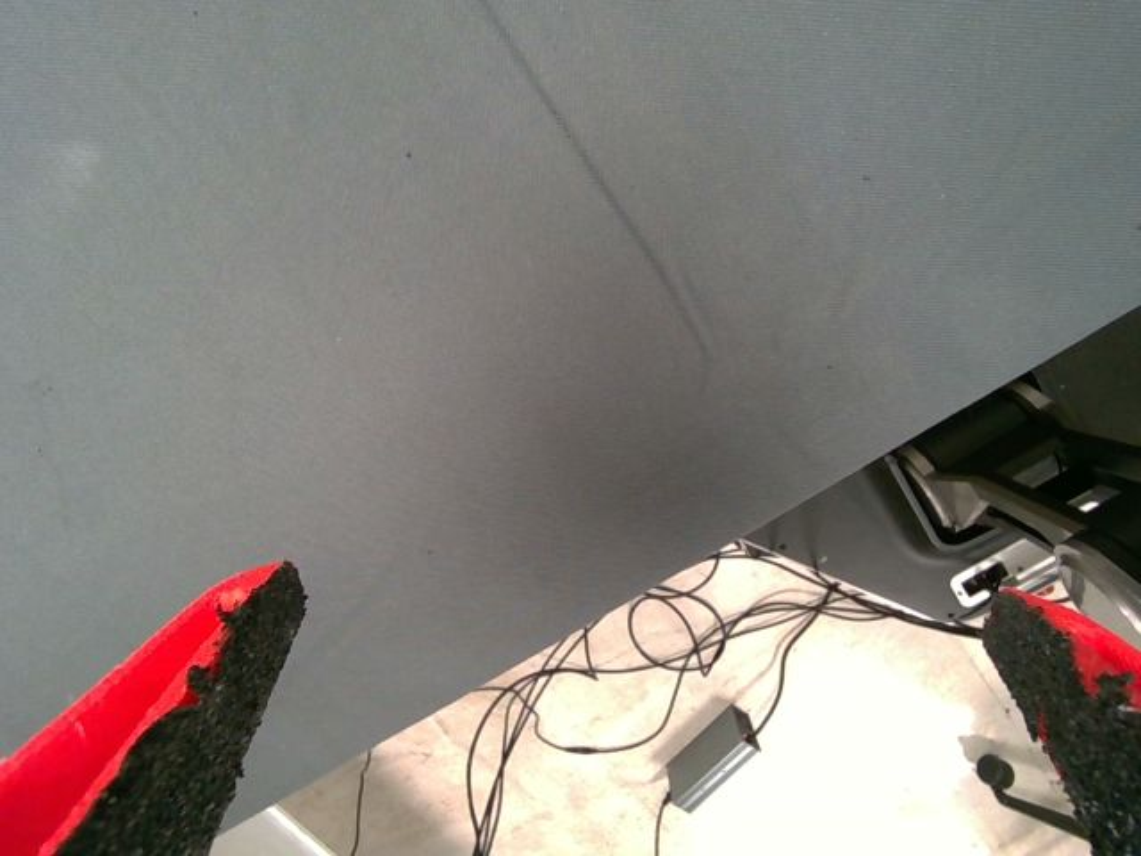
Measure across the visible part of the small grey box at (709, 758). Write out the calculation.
Actual size ≈ 9.7 cm
Edges: (693, 740), (726, 777)
Size in the image = sqrt((726 - 693)^2 + (777 - 740)^2) = 50 px
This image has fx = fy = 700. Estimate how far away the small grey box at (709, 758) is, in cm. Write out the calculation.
Depth = focal length * actual size / size in the image = 700 * 9.7 / 50 = 135.8 cm
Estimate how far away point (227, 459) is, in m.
0.244
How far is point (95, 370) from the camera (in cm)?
23.1
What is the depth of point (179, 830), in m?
0.070
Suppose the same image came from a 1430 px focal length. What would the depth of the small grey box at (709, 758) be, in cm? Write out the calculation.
Depth = focal length * actual size / size in the image = 1430 * 9.7 / 50 = 277.4 cm
